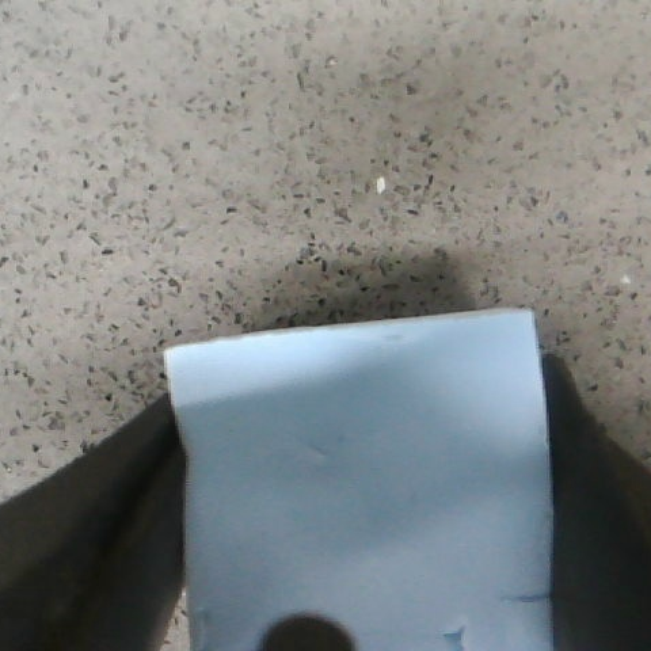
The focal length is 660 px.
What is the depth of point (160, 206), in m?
0.163
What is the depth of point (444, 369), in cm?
10.4
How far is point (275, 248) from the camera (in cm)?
16.3
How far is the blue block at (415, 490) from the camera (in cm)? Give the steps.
Real size: about 5.6 cm
Edge pixels: (186, 512), (551, 477)
Apparent size = sqrt((551 - 186)^2 + (512 - 477)^2) = 367 px
Depth = focal length * real size / apparent size = 660 * 5.6 / 367 = 10.1 cm
